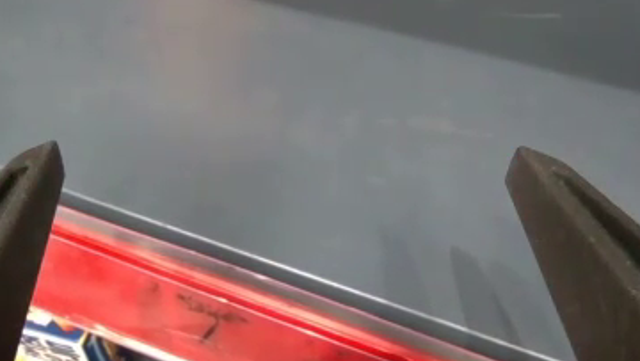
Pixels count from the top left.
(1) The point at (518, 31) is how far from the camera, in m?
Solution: That's 0.252 metres.
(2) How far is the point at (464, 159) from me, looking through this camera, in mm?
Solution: The camera is 206 millimetres from the point at (464, 159).
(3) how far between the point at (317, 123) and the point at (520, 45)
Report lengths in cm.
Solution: approx 9.6 centimetres
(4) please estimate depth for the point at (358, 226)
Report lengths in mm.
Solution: Close to 184 millimetres.
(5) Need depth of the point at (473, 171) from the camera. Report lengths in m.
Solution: About 0.203 metres from the camera.
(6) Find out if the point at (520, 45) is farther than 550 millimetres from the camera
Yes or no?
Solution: no
